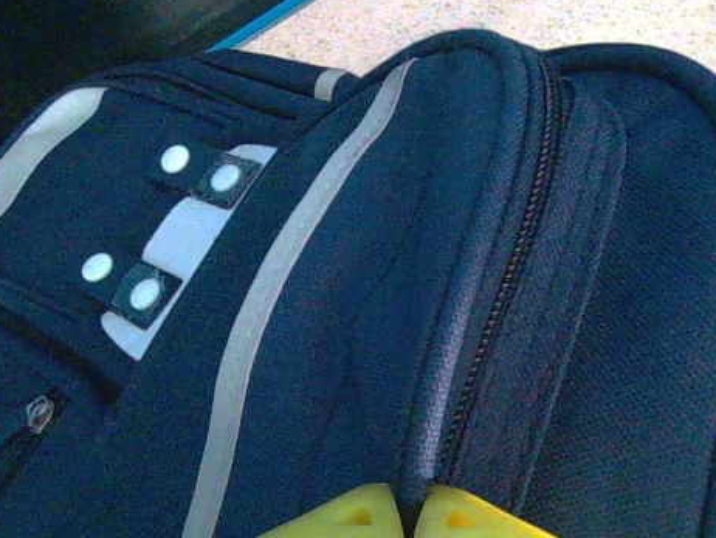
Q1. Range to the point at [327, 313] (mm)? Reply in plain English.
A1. The range from the camera to the point at [327, 313] is 128 mm.

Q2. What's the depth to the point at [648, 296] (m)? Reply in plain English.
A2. From where the picture was taken, the point at [648, 296] is about 0.103 m away.

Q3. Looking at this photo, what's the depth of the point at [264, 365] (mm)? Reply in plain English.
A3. Relative to the camera, the point at [264, 365] sits at a depth of 131 mm.

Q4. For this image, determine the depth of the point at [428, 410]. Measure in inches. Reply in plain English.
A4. The range from the camera to the point at [428, 410] is 3.4 in.

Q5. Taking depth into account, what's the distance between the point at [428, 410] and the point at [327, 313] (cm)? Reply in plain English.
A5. The Euclidean distance from the point at [428, 410] to the point at [327, 313] measures 4.5 cm.

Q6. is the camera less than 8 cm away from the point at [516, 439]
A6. nope

